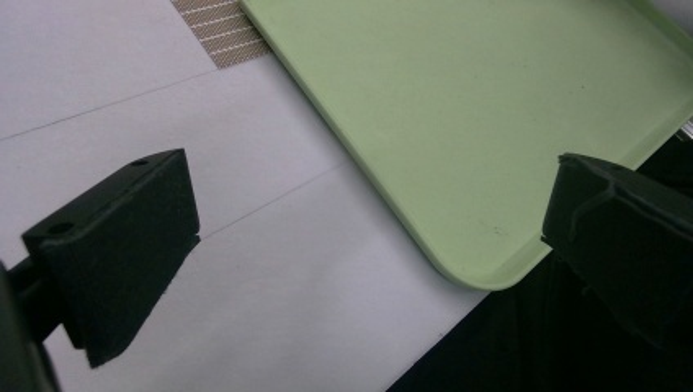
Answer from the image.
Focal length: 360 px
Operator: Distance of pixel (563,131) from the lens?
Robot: 0.262 m
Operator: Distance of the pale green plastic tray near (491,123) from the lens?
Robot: 0.248 m
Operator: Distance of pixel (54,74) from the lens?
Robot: 0.190 m
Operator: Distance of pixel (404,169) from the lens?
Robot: 0.214 m
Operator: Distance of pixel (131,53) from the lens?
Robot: 0.207 m
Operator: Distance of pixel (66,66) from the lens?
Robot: 0.193 m
